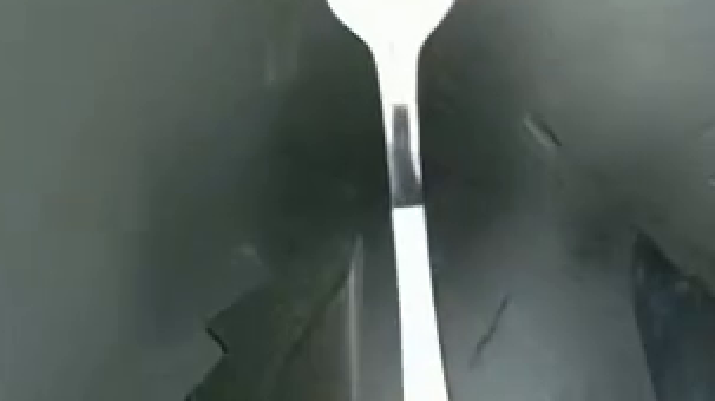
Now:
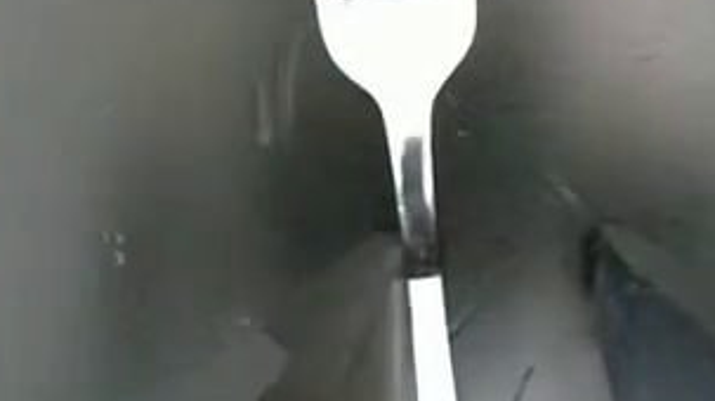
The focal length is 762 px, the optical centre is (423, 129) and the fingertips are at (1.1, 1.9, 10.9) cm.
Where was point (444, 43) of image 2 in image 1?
out of view
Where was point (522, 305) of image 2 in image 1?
[500, 241]
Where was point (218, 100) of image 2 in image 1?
[224, 64]
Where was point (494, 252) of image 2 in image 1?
[474, 194]
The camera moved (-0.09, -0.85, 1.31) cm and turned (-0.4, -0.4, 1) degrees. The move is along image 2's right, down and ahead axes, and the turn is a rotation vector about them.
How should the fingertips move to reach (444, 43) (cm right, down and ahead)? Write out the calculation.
Same point in image 1: out of view, so can't triangulate
Depth ≈ 10.5 cm
Right of the camera = (x - centre x) * depth / focal length = (444 - 423) * 10.5 / 762 = 0.3 cm
Down from the camera = (y - centre y) * depth / focal length = (43 - 129) * 10.5 / 762 = -1.2 cm
From the fingertips = (right, down, depth) - fingertips = (0.3, -1.2, 10.5) - (1.1, 1.9, 10.9) = (-0.8, -3.1, -0.4) cm
Is that point where the fingertips would close? no
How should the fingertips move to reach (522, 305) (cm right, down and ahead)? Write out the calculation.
Same point in image 1: (500, 241)
Lens distortion: small
Corrected for the turn = (500, 241) rotated by (0.4, 0.4, -1) degrees = (507, 234)
Shift in y = 234 - 305 = -71 px
Pixels from centre = 234 - 129 = 105 px
Depth = (focal length * move down - pixels from centre * move ahead) / shift = (762 * (-0.85) - 105 * 1.31) / (-71) = (-647.7 - 137.55) / (-71) = -785.25 / (-71) = 11.1 cm
Right of the camera = (x - centre x) * depth / focal length = (522 - 423) * 11.1 / 762 = 1.4 cm
Down from the camera = (y - centre y) * depth / focal length = (305 - 129) * 11.1 / 762 = 2.6 cm
From the fingertips = (right, down, depth) - fingertips = (1.4, 2.6, 11.1) - (1.1, 1.9, 10.9) = (0.3, 0.7, 0.2) cm
Is that point where the fingertips would close? yes
